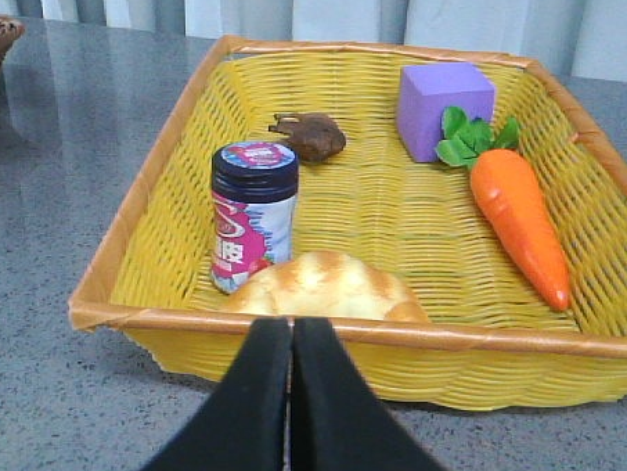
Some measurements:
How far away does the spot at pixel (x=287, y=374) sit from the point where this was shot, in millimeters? 95 mm
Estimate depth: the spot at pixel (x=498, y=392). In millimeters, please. 318 mm
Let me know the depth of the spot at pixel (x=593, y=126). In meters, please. 0.468 m
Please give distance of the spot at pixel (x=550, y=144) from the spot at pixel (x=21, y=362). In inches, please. 14.9 in
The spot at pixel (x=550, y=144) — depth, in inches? 19.6 in
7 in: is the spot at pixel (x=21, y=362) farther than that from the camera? yes
